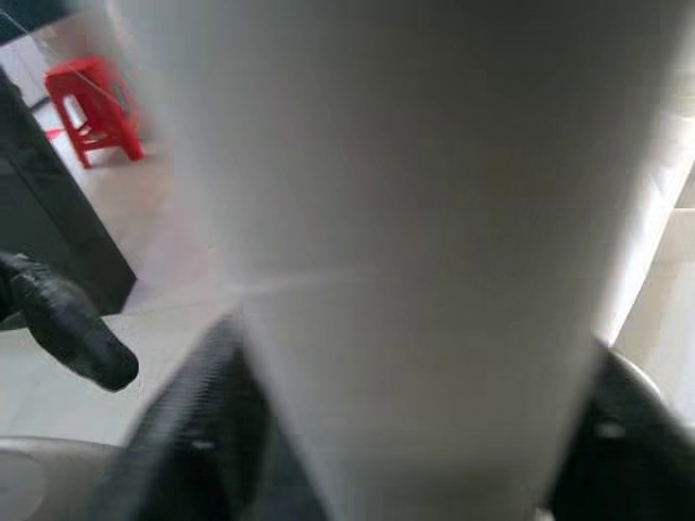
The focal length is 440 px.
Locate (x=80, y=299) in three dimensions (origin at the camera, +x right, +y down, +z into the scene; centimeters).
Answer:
(-10.6, 1.7, 17.2)

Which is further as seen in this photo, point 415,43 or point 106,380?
point 106,380

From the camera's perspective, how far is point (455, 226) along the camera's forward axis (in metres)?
0.045

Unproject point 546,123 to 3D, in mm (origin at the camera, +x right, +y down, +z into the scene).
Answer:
(19, -12, 41)

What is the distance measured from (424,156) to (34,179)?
1018 millimetres

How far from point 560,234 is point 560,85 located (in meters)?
0.016

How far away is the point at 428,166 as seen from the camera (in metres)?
0.042

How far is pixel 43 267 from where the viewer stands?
0.181m

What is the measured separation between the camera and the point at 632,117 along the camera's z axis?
42mm

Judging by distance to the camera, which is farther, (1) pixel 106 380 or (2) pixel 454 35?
(1) pixel 106 380

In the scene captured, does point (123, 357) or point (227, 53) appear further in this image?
point (123, 357)

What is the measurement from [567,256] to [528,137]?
0.016m

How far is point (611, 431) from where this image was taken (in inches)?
2.39

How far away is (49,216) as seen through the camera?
86.5cm

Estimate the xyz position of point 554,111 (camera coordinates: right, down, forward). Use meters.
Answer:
(0.019, -0.013, 0.041)

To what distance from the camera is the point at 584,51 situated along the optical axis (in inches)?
1.50

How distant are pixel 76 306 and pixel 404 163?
0.552 ft

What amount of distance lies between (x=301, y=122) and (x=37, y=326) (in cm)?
17.2

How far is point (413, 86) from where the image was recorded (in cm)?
3.9

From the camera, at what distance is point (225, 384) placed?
0.212ft
